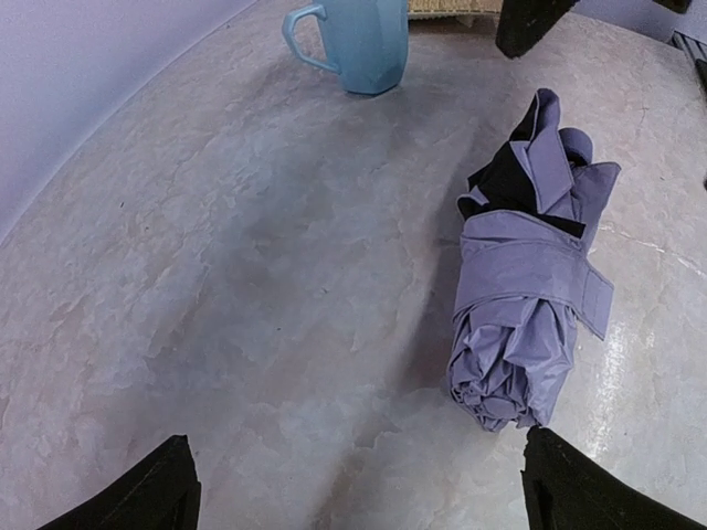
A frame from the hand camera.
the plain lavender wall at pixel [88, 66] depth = 39.2 centimeters
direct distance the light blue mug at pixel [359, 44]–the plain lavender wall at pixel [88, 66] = 38.4 centimeters
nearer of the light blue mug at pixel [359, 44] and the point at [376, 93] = The light blue mug at pixel [359, 44]
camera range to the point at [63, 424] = 21.0 centimeters
